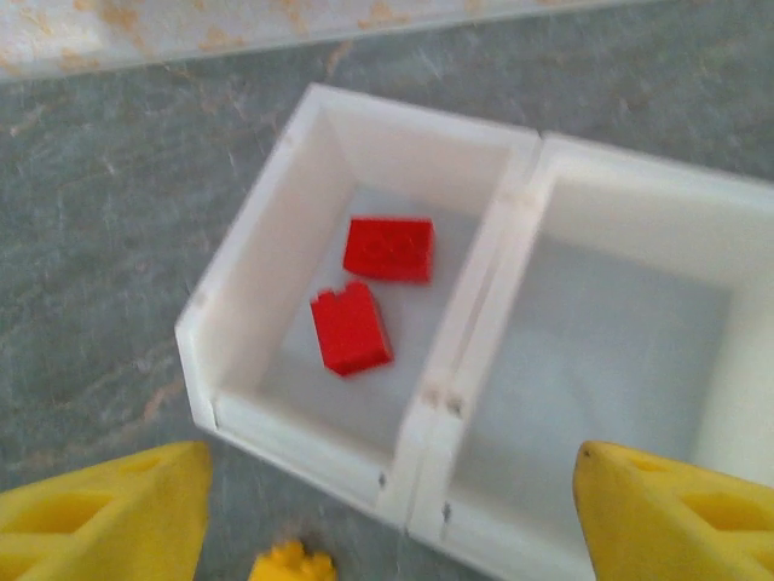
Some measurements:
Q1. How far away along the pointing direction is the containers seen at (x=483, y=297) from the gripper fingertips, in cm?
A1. 9.8 centimeters in the pointing direction.

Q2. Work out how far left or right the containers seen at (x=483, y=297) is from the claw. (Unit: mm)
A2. Approximately 36 millimeters right.

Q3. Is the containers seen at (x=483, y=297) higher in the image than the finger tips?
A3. Yes.

